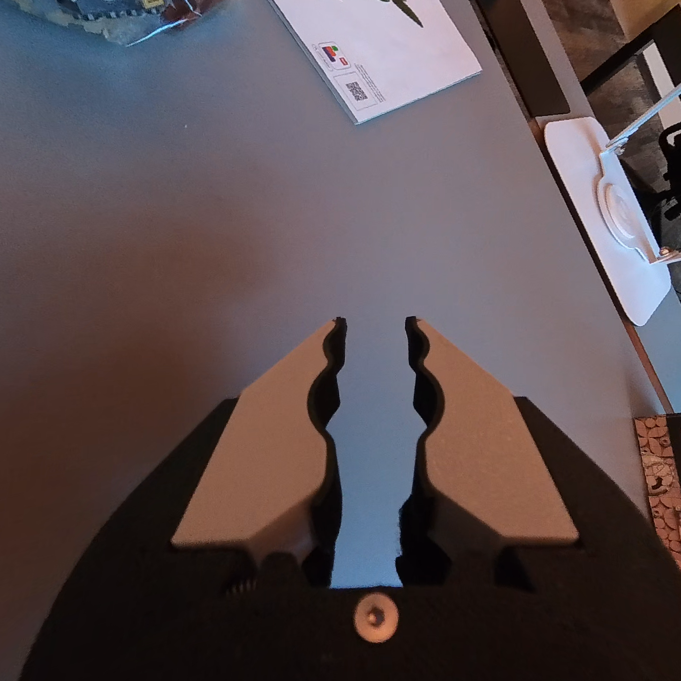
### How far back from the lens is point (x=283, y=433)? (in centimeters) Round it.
Its depth is about 9 centimeters.

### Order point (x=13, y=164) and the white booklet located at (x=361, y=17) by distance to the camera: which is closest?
Point (x=13, y=164).

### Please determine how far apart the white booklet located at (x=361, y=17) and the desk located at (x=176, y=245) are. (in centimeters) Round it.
The distance is about 22 centimeters.

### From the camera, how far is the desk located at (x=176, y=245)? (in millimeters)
About 164 millimeters from the camera.

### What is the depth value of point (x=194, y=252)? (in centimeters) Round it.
Maybe 17 centimeters.

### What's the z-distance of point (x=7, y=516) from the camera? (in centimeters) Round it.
The depth is 12 centimeters.

